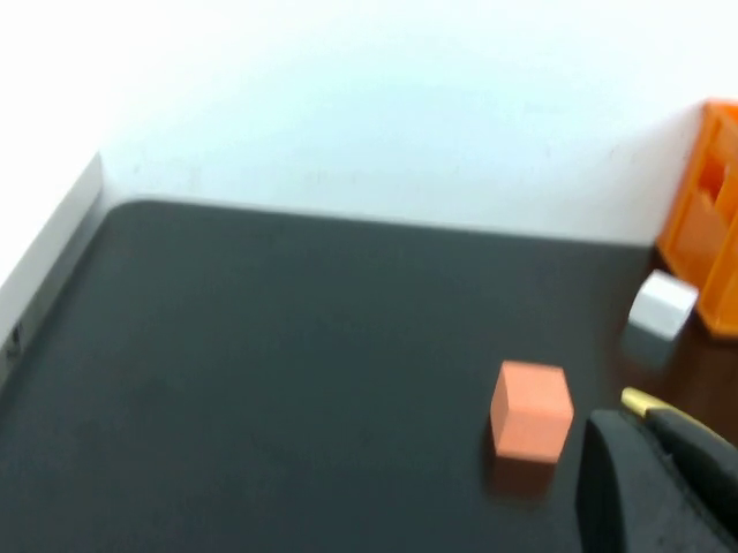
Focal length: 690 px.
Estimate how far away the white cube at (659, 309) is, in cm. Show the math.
Physical size: about 4.6 cm
Endpoints: (649, 332), (675, 279)
Size in pixels = sqrt((675 - 649)^2 + (332 - 279)^2) = 59 px
Distance = focal length * physical size / size in pixels = 690 * 4.6 / 59 = 53.8 cm
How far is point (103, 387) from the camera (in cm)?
42.7
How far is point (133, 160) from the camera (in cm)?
62.3
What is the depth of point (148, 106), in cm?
59.6
